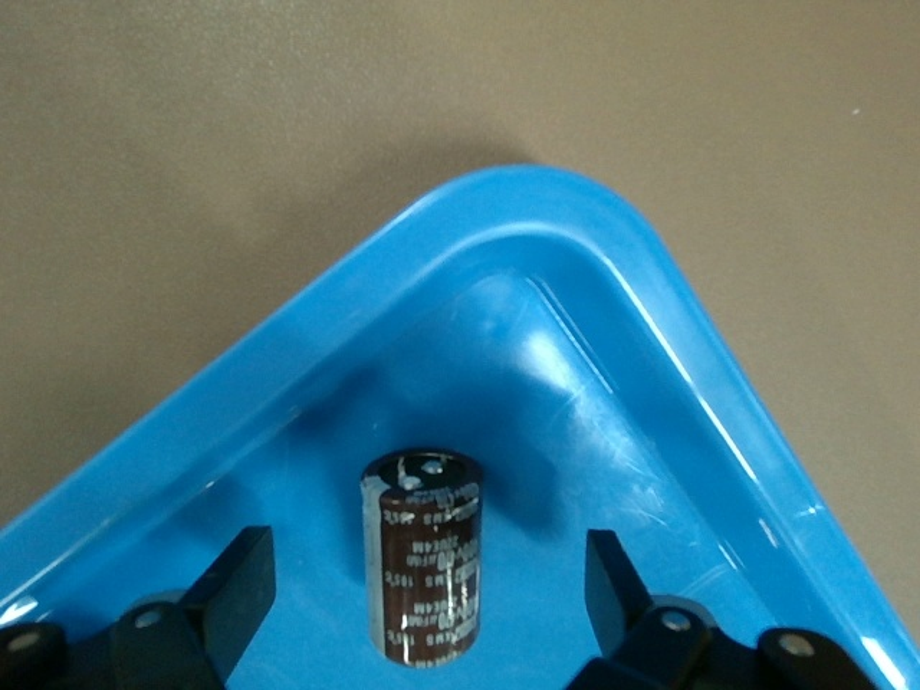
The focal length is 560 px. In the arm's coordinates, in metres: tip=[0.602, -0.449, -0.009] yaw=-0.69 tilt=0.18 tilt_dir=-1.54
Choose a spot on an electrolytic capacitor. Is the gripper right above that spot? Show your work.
Electrolytic capacitor: pixel (420, 552)
Going straight down, the gripper lands at: (429, 562)
Gap right in the picture ≈ -0.003 m
Gap up in the picture ≈ 0.024 m
Picture right, in the arm's axes = (cos(yaw), sin(yaw)) = (cos(-0.69), sin(-0.69)) = (0.771, -0.637)
Picture up, in the arm's axes = (-sin(yaw), cos(yaw)) = (0.637, 0.771)
Move = gap right · picture right + gap up · picture up = -0.003 · (0.771, -0.637) + 0.024 · (0.637, 0.771) = (0.013, 0.020) m
Goal = tip + move = (0.602, -0.449) + (0.013, 0.020) = (0.615, -0.429) m
Distance to move = √(0.013² + 0.020²) = 0.024 m
Lined up (within 0.02 m)? 0.024 ≥ 0.02, so no
